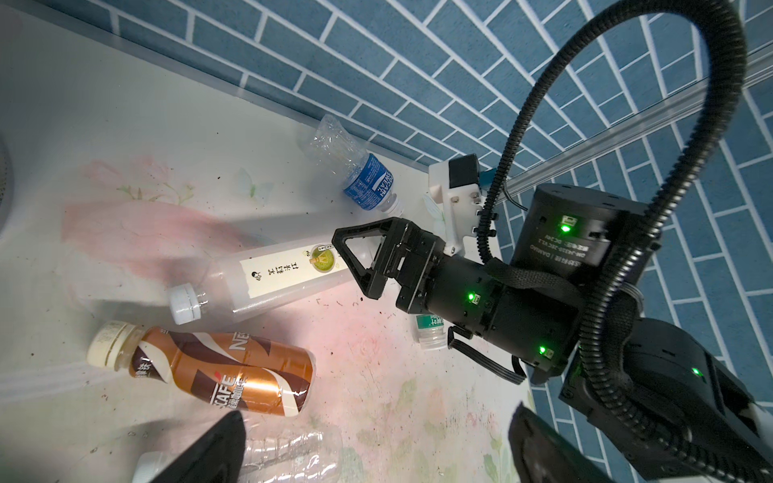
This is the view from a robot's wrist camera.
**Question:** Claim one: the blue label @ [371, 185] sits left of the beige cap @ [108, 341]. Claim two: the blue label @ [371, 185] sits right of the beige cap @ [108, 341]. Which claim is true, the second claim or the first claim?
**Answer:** the second claim

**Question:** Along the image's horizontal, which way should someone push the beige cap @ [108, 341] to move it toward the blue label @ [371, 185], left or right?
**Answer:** right

